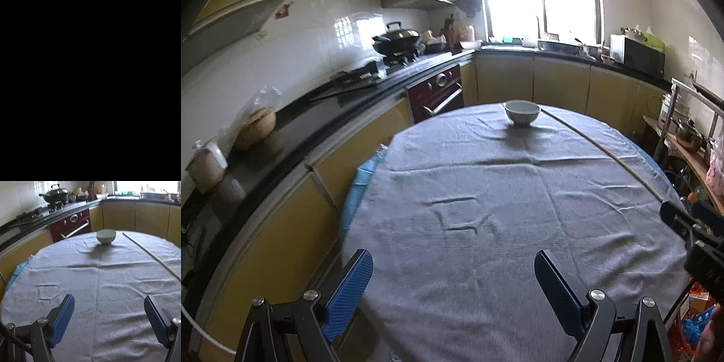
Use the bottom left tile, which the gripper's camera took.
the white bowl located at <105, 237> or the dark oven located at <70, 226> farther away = dark oven
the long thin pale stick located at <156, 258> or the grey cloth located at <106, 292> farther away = long thin pale stick
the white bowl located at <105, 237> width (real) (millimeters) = 102
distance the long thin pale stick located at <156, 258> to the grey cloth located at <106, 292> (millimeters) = 279
